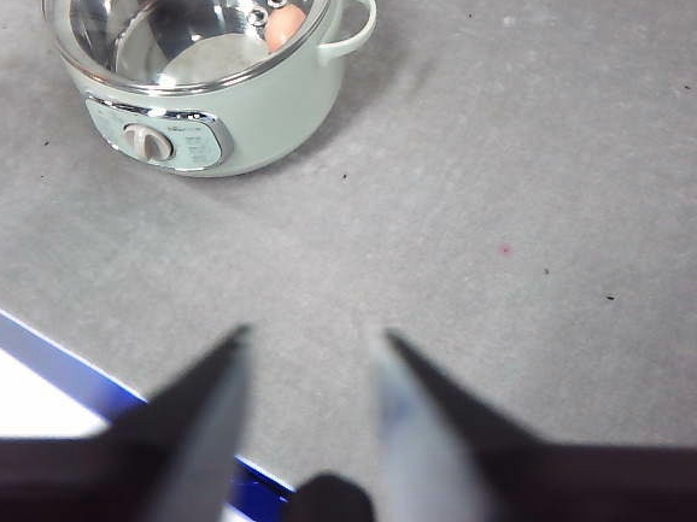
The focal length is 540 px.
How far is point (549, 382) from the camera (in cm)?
42.1
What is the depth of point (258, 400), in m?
0.429
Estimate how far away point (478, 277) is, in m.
0.460
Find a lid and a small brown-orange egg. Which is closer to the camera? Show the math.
Lid: at (208, 28), depth ≈ 55.0 cm
Small brown-orange egg: at (285, 21), depth ≈ 49.7 cm
Comparison: 49.7 < 55.0
Answer: small brown-orange egg
